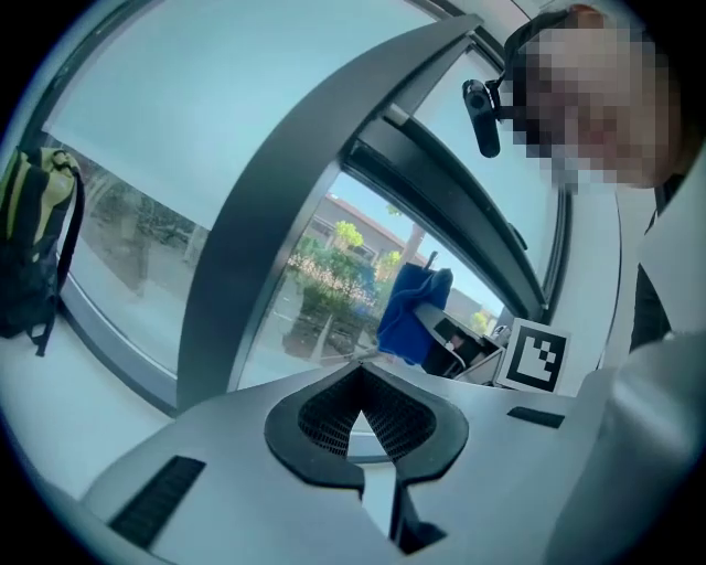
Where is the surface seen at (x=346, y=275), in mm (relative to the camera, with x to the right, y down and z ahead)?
(-19, -10, 340)

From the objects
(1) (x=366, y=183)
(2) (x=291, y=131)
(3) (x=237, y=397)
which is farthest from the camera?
(1) (x=366, y=183)

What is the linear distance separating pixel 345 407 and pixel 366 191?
333 mm

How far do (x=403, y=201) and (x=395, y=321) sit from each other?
0.228 meters

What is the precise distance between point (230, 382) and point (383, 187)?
400 mm

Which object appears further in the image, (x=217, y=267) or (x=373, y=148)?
(x=373, y=148)

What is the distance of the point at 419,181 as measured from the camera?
0.799 ft

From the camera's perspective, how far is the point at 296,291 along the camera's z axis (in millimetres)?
314

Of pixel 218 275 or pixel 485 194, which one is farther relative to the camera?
pixel 485 194

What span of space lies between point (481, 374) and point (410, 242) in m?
0.293

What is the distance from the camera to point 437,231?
0.334m

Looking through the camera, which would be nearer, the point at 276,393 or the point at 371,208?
the point at 276,393

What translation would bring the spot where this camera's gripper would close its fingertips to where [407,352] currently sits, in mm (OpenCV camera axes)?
(62, 45, 102)

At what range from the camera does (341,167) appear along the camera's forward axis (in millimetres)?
259

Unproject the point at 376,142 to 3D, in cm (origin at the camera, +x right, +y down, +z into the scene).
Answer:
(3.0, -20.7, 20.8)

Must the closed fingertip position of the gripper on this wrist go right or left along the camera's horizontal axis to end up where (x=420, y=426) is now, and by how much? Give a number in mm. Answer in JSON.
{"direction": "right", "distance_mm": 20}

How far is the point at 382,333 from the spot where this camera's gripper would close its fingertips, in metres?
0.126

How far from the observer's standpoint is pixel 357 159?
10.06 inches

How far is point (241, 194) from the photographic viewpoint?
14.1 centimetres

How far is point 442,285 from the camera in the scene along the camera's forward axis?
21.2 centimetres

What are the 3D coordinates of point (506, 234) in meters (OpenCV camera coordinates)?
(0.352, -0.108, 0.305)

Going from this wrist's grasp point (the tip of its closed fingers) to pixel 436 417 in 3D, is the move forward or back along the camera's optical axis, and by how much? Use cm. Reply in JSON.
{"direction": "back", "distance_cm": 6.2}

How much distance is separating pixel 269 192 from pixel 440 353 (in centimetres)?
27.3

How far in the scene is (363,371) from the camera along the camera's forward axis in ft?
0.315

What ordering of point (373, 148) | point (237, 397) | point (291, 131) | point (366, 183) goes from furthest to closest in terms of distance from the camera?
point (366, 183)
point (373, 148)
point (291, 131)
point (237, 397)

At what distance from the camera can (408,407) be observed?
0.064m

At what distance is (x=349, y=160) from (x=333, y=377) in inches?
12.51
